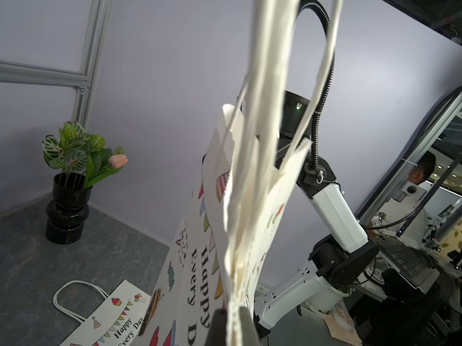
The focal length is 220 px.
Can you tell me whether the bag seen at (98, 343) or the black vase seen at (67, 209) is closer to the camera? The bag
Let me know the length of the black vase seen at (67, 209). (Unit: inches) Around 7.6 in
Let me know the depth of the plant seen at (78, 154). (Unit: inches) Around 23.1 in
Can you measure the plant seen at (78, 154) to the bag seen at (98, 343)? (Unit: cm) Around 43.4 cm
